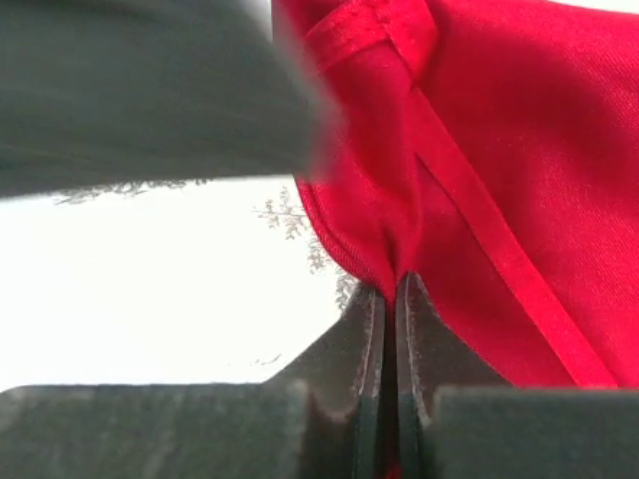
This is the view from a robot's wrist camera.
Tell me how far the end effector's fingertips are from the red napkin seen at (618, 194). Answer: My estimate: 0.061m.
